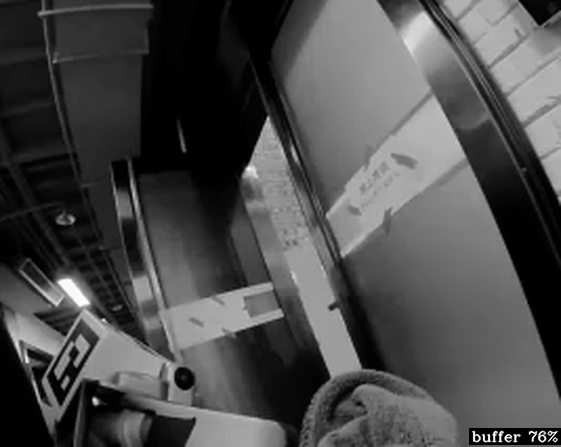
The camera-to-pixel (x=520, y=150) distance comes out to four hundred sixteen millimetres.
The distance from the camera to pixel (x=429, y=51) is five hundred fifty-nine millimetres.
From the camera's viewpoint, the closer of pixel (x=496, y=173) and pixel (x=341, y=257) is pixel (x=496, y=173).
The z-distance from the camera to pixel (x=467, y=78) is four hundred eighty-six millimetres.
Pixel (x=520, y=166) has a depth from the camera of four hundred eight millimetres.
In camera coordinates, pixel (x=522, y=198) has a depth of three hundred ninety-nine millimetres.
